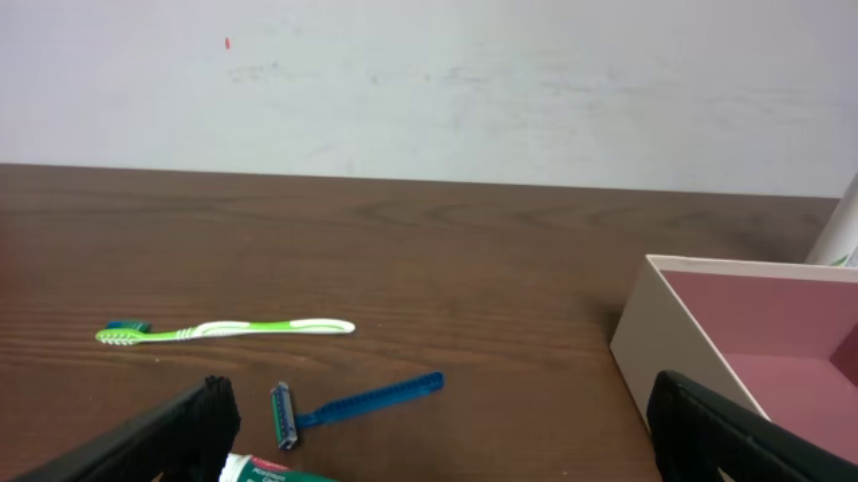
Tell me whether the jaws would still fall short of the toothbrush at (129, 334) once pushed 0.08 meters along their axis.

Yes

Sideways, where's the toothbrush compared to the fingertips, in m? Answer in a sentence.

Measured sideways from the fingers, the position of the toothbrush is 0.230 meters left.

